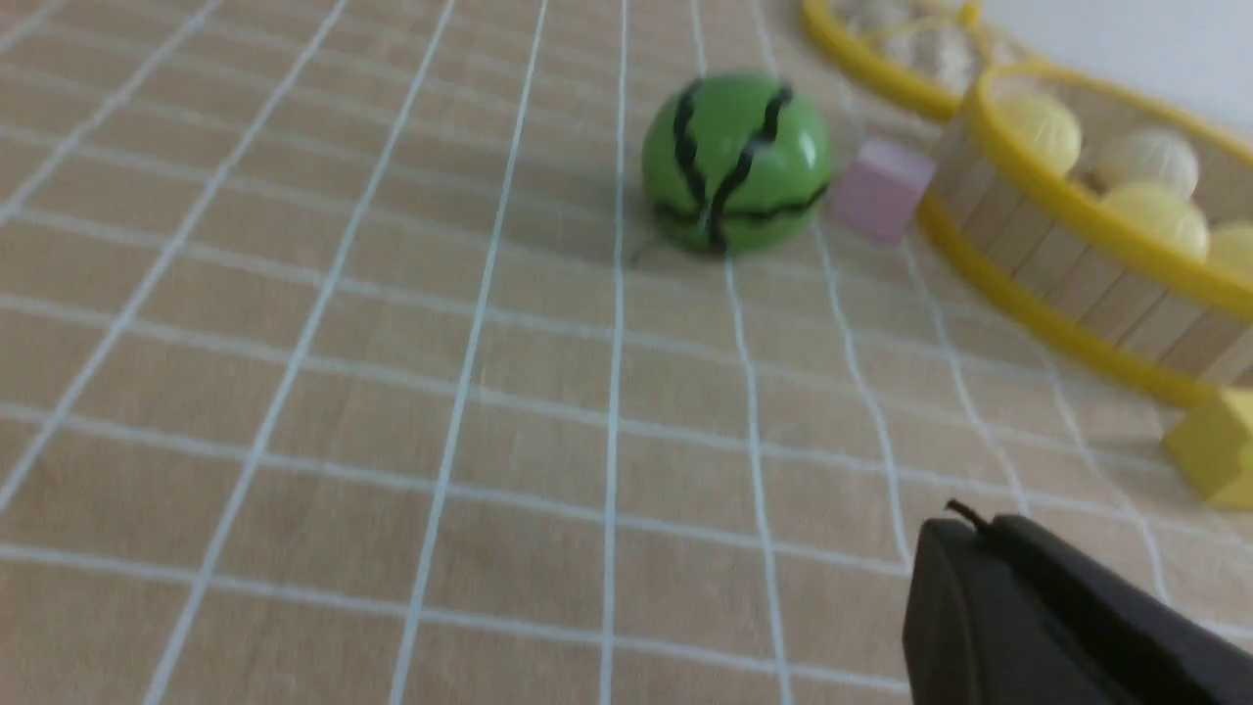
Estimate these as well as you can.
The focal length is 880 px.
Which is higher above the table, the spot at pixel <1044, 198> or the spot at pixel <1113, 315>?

spot at pixel <1044, 198>

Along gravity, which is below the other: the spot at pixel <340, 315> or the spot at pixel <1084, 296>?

spot at pixel <340, 315>

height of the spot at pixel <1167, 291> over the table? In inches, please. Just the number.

1.9

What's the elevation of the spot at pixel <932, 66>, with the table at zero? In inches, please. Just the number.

0.7

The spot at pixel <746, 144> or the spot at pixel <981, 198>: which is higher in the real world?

spot at pixel <746, 144>

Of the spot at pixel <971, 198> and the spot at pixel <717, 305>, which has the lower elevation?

spot at pixel <717, 305>

